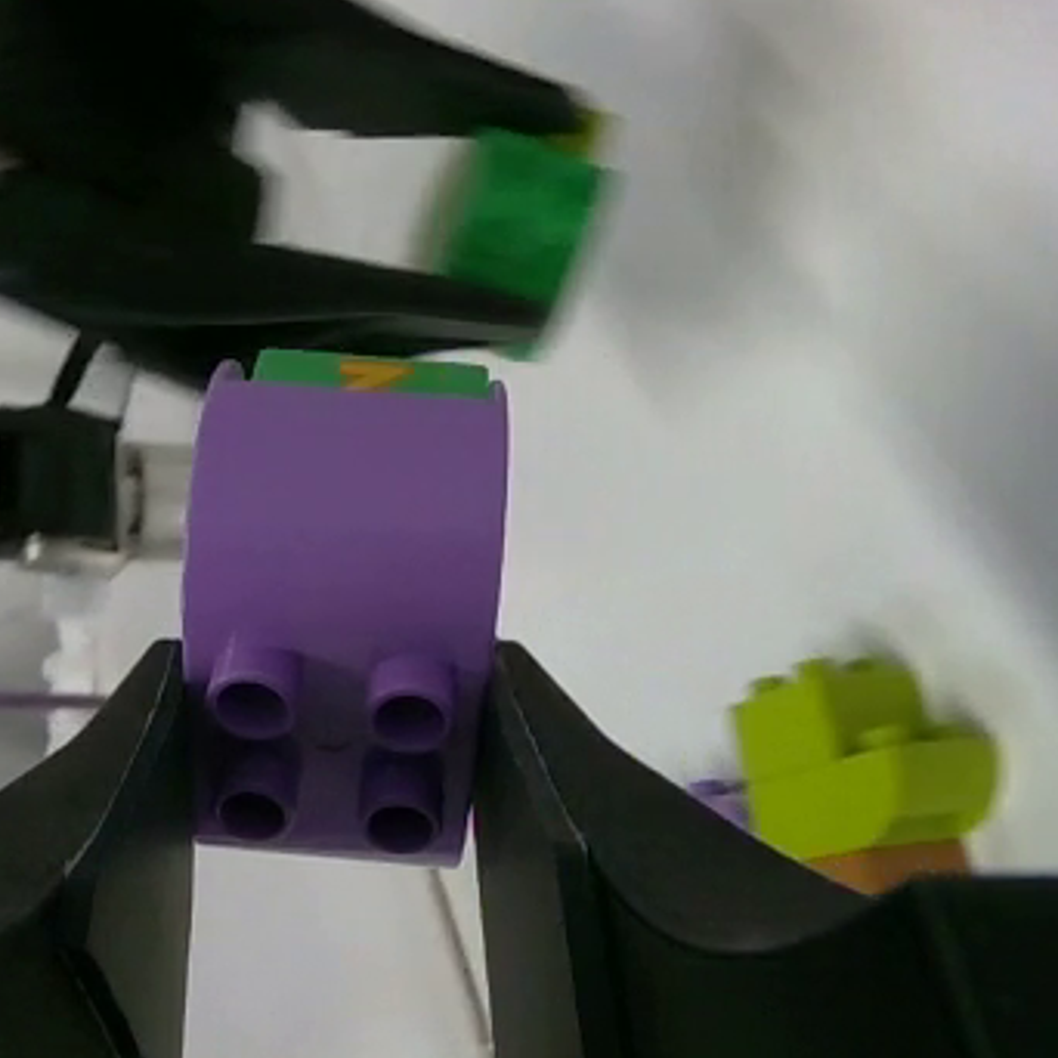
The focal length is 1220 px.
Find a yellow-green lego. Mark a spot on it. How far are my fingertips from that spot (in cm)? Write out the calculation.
Where the fingertips would meet: pixel (340, 665), depth: about 14.9 cm
Yellow-green lego: pixel (852, 768), depth: about 26.1 cm
Forward = object depth - fingertip depth = 26.1 - 14.9 = 11.2 cm
Right of the fingertips: about 10.8 cm
Down from the fingertips: about 3.9 cm
Distance = sqrt(forward^2 + right^2 + down^2) = sqrt(11.2^2 + 10.8^2 + 3.9^2) = 16.0 cm
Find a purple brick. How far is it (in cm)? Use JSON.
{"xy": [344, 558], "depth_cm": 12.1}
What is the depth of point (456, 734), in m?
0.13
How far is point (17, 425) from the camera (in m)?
0.60
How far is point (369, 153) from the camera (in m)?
0.60
